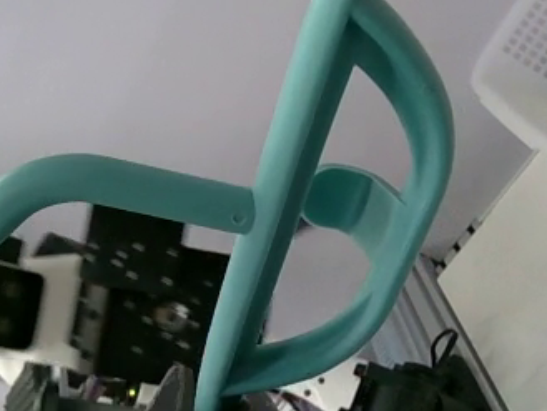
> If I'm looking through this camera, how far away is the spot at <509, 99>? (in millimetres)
732 mm.
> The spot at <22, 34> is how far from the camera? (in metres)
0.738 m.
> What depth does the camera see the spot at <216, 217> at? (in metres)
0.091 m.
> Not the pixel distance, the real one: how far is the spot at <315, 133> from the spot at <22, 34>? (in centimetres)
73.4 cm.
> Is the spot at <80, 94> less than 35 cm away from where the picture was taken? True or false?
False.
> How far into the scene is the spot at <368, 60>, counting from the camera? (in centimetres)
8.7 cm.
